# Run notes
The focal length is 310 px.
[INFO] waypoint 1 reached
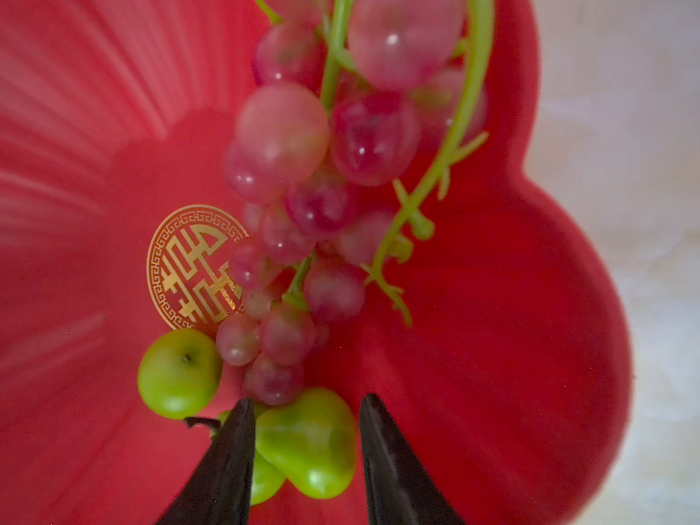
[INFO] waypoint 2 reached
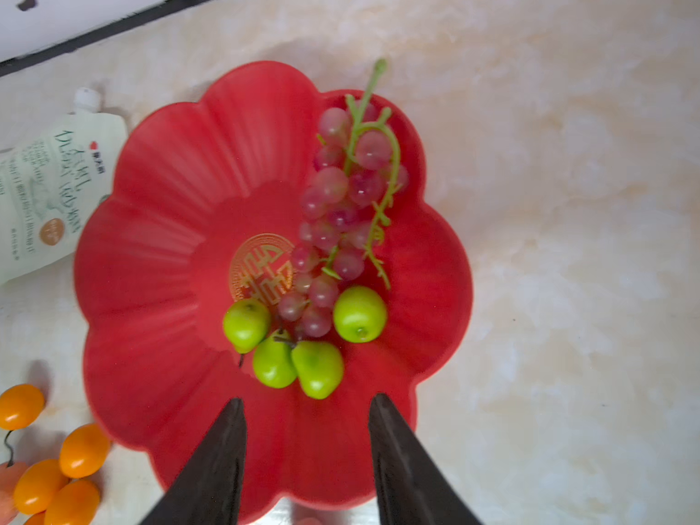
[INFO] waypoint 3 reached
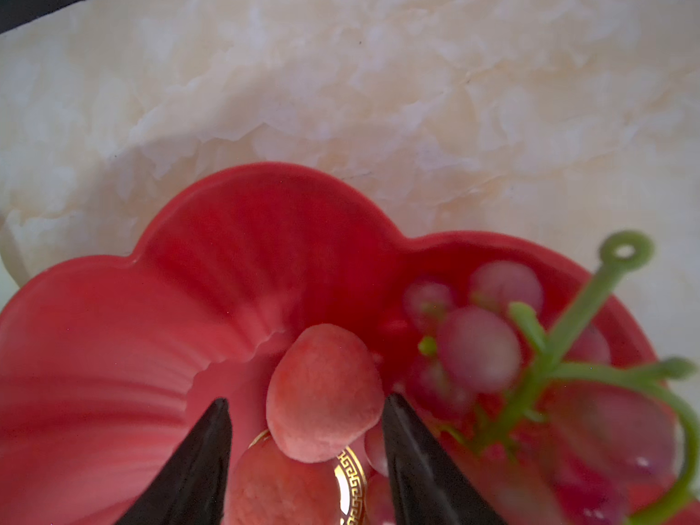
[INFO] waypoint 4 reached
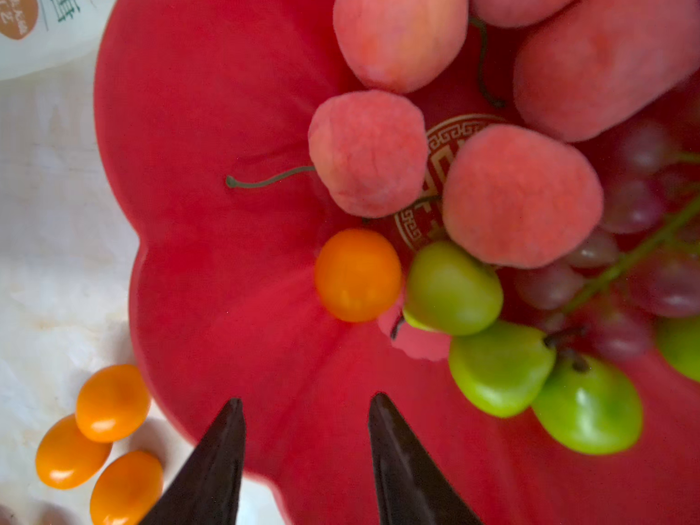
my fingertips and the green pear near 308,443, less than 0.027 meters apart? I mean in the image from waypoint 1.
Yep.

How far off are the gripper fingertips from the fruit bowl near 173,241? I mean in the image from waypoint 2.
0.191 meters away.

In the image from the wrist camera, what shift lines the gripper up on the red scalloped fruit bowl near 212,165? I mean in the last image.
0.034 meters left and 0.058 meters up.

